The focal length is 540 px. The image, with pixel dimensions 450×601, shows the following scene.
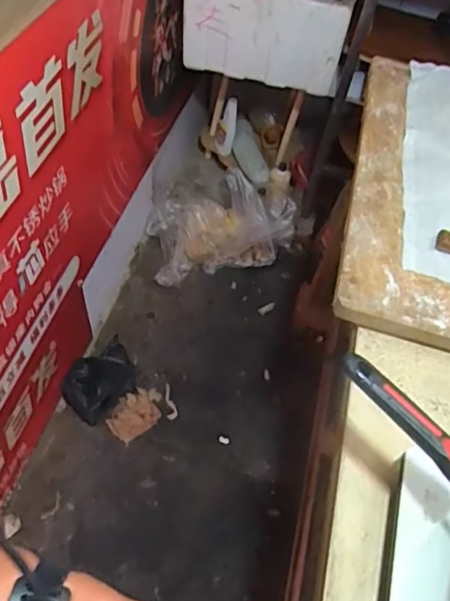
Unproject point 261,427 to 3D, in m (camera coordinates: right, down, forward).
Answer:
(0.101, 0.348, 1.510)

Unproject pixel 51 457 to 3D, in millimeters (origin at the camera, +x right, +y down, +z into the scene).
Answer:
(-446, 403, 1392)

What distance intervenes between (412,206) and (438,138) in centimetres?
22.3

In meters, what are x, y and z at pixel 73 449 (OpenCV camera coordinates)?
(-0.395, 0.387, 1.411)

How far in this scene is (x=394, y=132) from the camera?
1010 millimetres

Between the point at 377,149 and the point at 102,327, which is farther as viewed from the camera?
the point at 102,327

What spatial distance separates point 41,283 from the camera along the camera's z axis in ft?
3.775

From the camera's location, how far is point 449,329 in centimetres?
76.6

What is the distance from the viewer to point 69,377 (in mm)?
1449

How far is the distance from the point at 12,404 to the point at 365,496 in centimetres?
81.2

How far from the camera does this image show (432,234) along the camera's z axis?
0.854 m

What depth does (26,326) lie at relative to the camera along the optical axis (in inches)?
44.57

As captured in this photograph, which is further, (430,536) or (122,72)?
(122,72)

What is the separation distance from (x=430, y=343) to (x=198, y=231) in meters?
1.074

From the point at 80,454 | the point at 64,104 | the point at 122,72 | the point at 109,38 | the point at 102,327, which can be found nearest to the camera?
the point at 64,104

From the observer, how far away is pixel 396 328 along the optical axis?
2.526 feet

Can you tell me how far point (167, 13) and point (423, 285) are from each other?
1.163 metres

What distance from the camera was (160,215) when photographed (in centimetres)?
177.8

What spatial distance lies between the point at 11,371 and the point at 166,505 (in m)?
0.529

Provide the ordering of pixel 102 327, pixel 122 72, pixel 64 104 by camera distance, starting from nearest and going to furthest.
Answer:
pixel 64 104, pixel 122 72, pixel 102 327

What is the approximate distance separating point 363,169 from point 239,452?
2.797ft

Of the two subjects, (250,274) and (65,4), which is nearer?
(65,4)

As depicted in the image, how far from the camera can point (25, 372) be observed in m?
1.206
